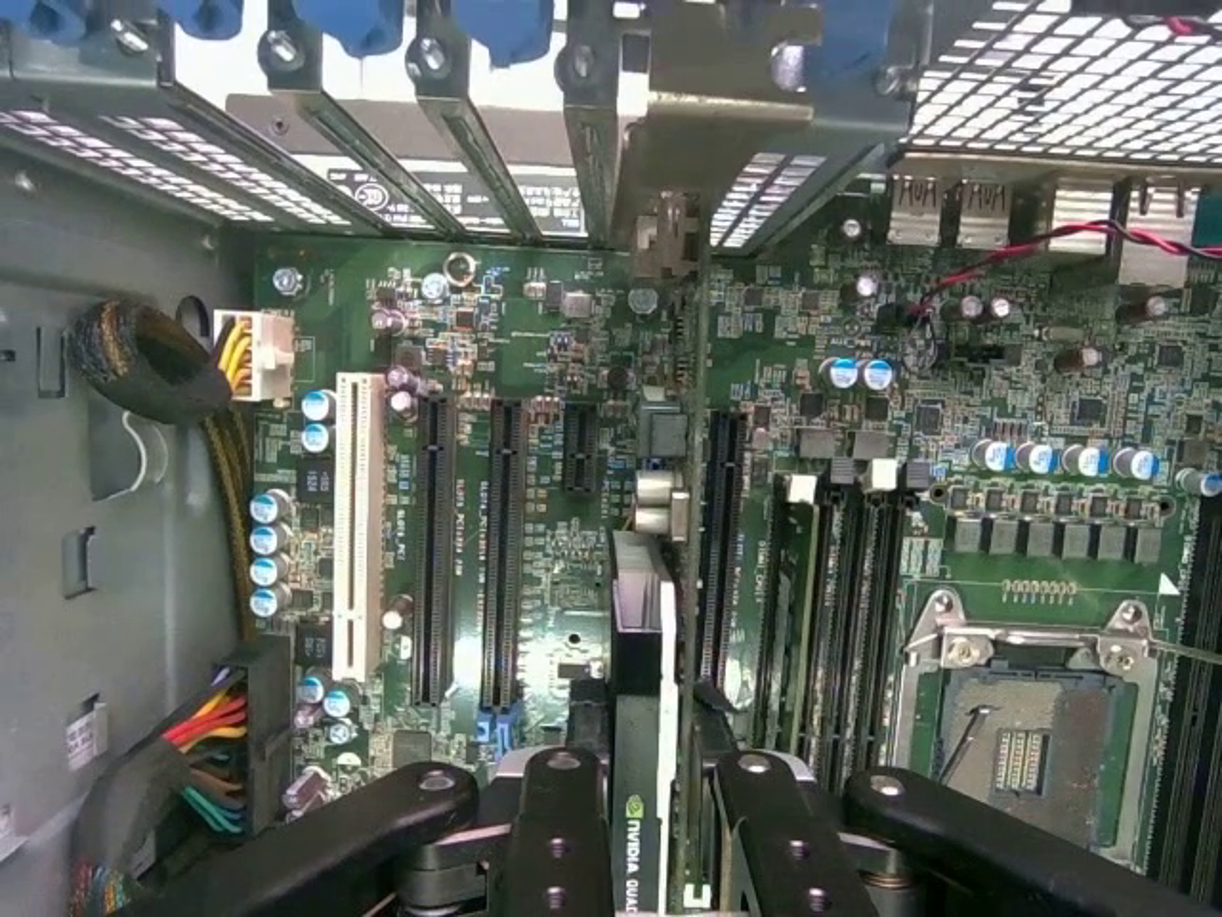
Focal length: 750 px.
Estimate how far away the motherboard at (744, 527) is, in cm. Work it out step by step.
Physical size ~ 27.3 cm
Endpoints: (257, 497), (1193, 556)
Size in the image = sqrt((1193 - 257)**2 + (556 - 497)**2) = 938 px
Distance = focal length * physical size / size in the image = 750 * 27.3 / 938 = 21.8 cm
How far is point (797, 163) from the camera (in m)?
0.120
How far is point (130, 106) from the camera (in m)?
0.111
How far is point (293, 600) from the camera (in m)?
0.221
